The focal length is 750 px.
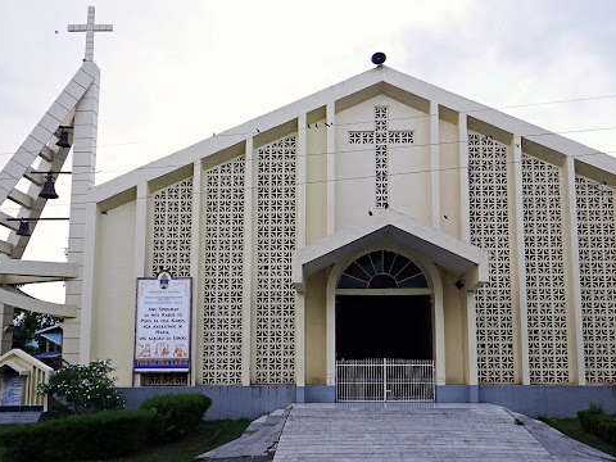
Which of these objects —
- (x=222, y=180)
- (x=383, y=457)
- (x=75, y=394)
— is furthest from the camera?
(x=222, y=180)

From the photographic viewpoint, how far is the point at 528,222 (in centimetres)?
1761

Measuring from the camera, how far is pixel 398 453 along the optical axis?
11920 millimetres

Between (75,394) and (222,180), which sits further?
(222,180)

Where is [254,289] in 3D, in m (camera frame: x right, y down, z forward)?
(-1.23, 1.35, 17.31)

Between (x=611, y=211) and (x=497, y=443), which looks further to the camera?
(x=611, y=211)

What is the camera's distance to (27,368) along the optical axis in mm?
15557

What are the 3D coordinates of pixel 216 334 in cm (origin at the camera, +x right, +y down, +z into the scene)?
(-209, 235, 1712)

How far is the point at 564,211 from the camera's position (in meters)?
17.6

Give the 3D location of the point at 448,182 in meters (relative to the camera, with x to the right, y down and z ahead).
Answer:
(3.36, -1.15, 17.86)

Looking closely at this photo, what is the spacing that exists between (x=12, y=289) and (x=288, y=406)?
26.3 ft

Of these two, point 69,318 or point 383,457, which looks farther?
point 69,318

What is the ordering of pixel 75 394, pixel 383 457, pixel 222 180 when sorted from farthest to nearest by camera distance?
pixel 222 180, pixel 75 394, pixel 383 457

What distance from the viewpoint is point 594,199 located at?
17703 mm

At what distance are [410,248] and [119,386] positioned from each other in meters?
7.21

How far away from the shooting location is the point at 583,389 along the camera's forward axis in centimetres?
1678

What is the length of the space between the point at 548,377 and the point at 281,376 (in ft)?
20.0

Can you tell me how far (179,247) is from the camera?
17435 mm

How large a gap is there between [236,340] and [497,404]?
599cm

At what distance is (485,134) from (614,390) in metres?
6.64

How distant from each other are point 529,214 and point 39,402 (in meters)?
11.7

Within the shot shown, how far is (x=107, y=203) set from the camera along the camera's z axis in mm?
17592

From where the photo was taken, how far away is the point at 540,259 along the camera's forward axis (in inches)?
686
